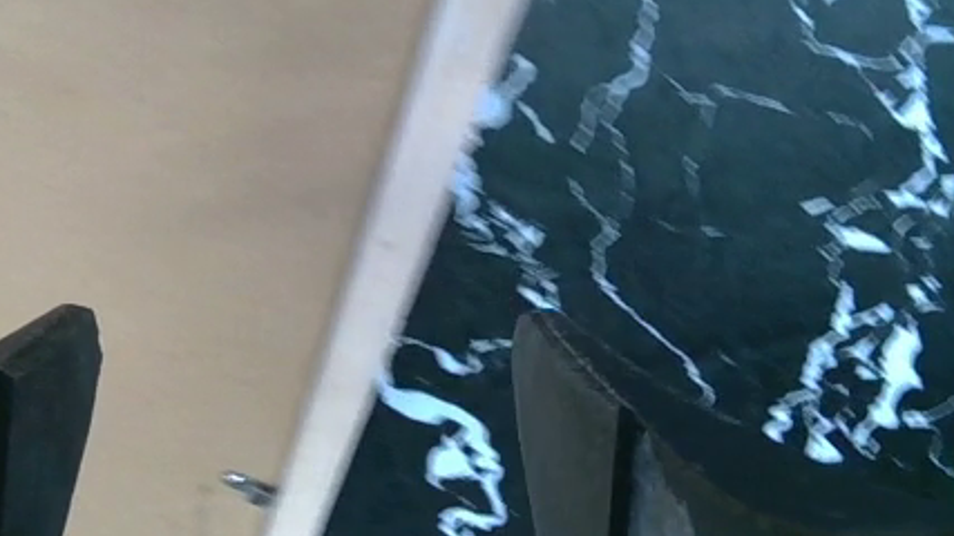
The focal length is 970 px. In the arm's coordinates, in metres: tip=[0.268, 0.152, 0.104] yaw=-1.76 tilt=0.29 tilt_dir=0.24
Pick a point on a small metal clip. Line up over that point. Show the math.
Small metal clip: pixel (260, 494)
Spot straight below the gripper: (359, 67)
Error right in the picture ≈ -0.030 m
Error up in the picture ≈ -0.150 m
Picture right, in the arm's axes = (cos(yaw), sin(yaw)) = (cos(-1.76), sin(-1.76)) = (-0.188, -0.982)
Picture up, in the arm's axes = (-sin(yaw), cos(yaw)) = (0.982, -0.188)
Move = error right * picture right + error up * picture up = -0.030 * (-0.188, -0.982) + (-0.150) * (0.982, -0.188) = (-0.142, 0.058) m
Goal = tip + move = (0.268, 0.152) + (-0.142, 0.058) = (0.126, 0.210) m
Distance to move = sqrt((-0.142)^2 + 0.058^2) = 0.153 m
Already lined up (within 0.02 m)? 0.153 >= 0.02, so no
